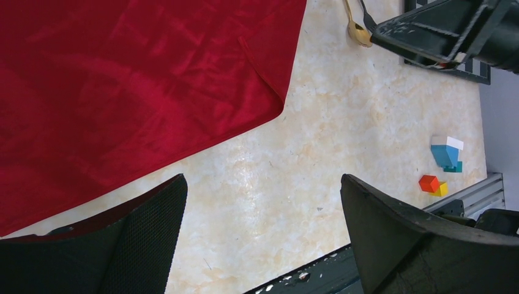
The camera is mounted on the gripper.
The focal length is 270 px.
Q: Give the depth of the gold spoon relative to the camera. I need it in millimeters. Tell me briefly.
A: Somewhere near 451 mm.
Q: Check whether the gold spoon lies right of the TCP. Answer yes or no.
A: yes
Q: Could you work out how far sideways the hand needs to shift to line up with the cloth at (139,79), in millimeters? Tell me briefly.
A: Maybe 144 mm left.
Q: What is the remaining forward travel for the fingers to reach the cloth, in millimeters? Tell me briefly.
A: About 175 mm, forward only.
